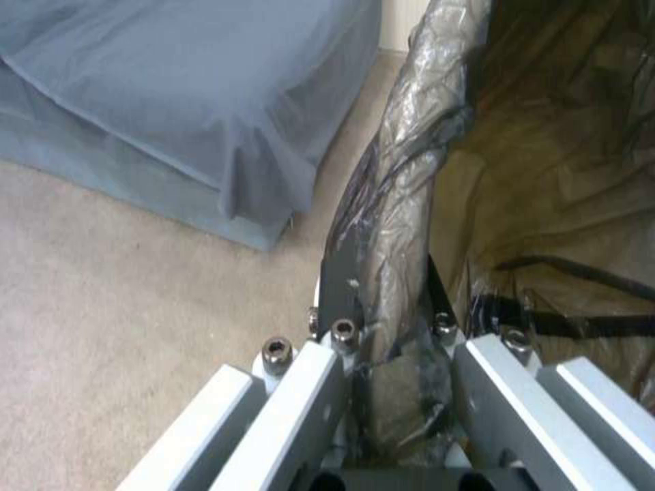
Out of point [112, 207] and point [152, 21], closest to the camera is point [152, 21].
Out of point [349, 47] and point [20, 164], closest to the camera is point [349, 47].
Out of point [108, 330] and point [82, 229], closest to the camera is point [108, 330].
The camera is separated from point [177, 283] by 70cm.
